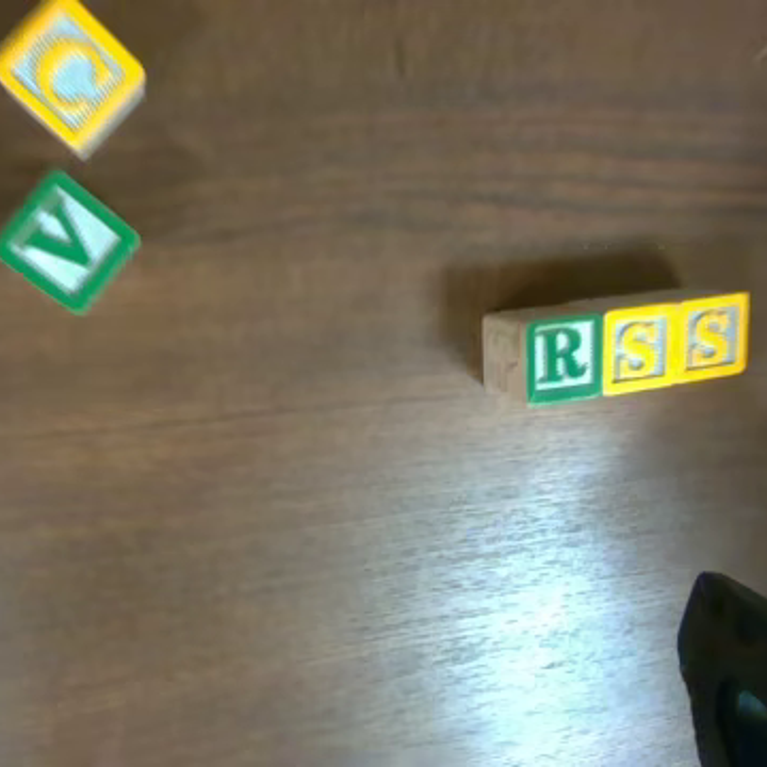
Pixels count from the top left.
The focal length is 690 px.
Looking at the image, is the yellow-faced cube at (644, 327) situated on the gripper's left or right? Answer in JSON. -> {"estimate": "right"}
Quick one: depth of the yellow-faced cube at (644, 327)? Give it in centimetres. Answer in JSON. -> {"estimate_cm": 25}
